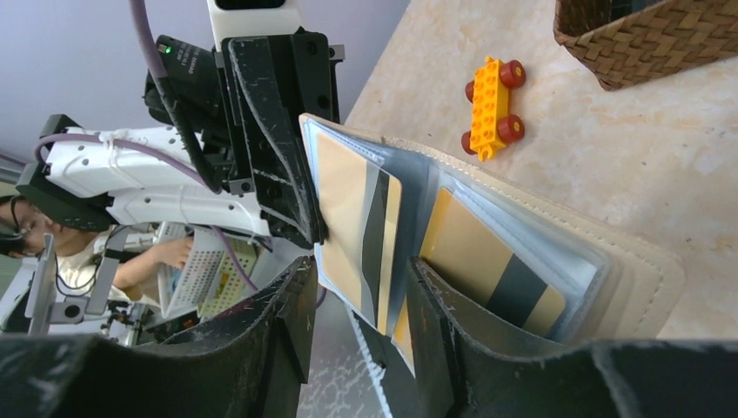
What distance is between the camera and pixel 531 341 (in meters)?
0.069

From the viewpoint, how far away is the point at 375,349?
0.469 meters

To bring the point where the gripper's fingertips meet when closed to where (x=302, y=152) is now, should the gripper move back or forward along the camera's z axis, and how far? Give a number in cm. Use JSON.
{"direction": "forward", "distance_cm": 4.9}

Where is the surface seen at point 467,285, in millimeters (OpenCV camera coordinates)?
(33, 24, 125)

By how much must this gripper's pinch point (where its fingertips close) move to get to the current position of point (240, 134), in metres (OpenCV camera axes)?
(-0.078, -0.069, 0.089)

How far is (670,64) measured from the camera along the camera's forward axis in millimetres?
267

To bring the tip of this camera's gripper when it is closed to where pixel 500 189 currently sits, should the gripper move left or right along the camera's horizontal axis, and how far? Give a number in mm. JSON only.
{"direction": "right", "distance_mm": 42}

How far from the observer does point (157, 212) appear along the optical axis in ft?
1.514

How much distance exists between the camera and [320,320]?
1.980ft

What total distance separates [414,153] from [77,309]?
0.822 meters

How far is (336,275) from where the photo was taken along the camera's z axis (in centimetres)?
19.2

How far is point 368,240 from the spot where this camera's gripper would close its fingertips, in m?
0.012

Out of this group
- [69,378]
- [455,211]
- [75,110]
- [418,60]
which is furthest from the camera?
[75,110]

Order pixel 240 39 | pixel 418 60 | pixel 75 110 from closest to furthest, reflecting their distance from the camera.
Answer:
1. pixel 240 39
2. pixel 418 60
3. pixel 75 110

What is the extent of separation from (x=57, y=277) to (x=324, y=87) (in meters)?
0.667

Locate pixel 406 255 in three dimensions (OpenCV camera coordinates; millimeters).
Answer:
(14, 17, 145)

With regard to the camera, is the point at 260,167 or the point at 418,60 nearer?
the point at 260,167

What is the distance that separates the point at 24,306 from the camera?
52.4 cm

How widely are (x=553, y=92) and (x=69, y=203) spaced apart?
522mm

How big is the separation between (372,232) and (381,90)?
0.546 meters

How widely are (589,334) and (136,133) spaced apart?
430mm

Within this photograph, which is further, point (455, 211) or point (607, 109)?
point (607, 109)

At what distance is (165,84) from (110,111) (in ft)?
1.658

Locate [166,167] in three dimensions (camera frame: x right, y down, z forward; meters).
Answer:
(-0.203, -0.044, 0.376)

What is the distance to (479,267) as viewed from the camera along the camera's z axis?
11.9 cm

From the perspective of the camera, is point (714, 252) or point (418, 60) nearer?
point (714, 252)

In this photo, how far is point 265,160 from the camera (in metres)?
0.226
